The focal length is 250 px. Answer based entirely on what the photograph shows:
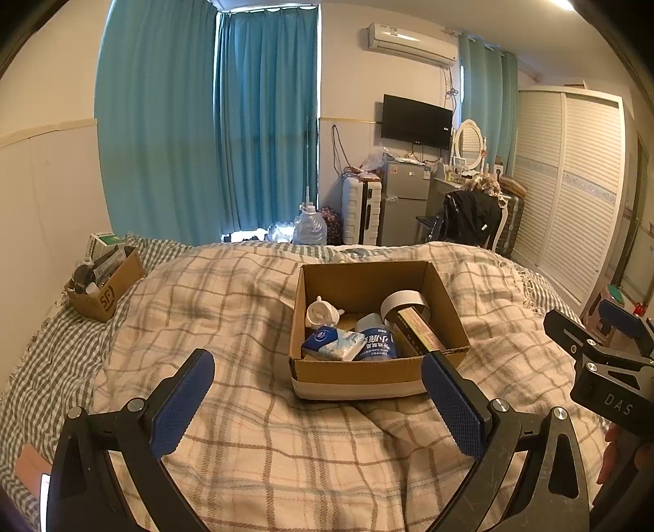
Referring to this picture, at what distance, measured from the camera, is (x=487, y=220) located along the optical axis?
124.3 centimetres

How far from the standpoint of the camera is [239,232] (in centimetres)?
210.6

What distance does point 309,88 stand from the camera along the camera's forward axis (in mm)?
1642

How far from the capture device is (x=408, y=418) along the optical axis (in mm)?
246

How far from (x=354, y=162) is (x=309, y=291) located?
1931 millimetres

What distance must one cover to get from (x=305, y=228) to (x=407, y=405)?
4.642ft

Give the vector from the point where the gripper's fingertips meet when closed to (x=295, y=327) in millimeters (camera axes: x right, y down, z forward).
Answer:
(-38, 31, 185)

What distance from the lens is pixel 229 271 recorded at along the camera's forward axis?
1.378 feet

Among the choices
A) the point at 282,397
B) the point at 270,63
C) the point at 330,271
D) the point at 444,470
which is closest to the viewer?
the point at 444,470

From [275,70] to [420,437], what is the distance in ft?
7.502

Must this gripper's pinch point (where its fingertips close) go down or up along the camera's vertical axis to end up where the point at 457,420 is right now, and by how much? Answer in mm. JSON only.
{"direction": "down", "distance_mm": 22}

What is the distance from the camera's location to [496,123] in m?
1.659

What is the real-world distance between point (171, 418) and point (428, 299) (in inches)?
14.67

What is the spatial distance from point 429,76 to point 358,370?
8.159 ft

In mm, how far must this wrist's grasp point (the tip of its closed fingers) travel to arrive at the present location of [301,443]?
167

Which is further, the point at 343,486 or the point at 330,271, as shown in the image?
the point at 330,271

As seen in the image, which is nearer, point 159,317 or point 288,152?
point 159,317

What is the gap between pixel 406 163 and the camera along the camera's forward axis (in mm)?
1750

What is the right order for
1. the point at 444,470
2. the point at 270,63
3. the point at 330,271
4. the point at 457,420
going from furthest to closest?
1. the point at 270,63
2. the point at 330,271
3. the point at 444,470
4. the point at 457,420

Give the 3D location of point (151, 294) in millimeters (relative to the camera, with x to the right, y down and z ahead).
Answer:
(-325, 34, 388)

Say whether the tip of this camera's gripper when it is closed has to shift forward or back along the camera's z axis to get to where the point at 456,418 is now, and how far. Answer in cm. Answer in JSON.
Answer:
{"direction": "back", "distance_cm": 5.3}

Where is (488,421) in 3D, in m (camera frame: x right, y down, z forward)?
(0.055, 0.050, 0.061)

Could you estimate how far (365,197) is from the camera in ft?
5.980

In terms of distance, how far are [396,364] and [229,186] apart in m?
2.080

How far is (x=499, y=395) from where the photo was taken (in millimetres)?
235

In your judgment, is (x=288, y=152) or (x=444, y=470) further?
(x=288, y=152)

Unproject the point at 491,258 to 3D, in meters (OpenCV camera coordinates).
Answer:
(0.380, -0.038, 0.481)
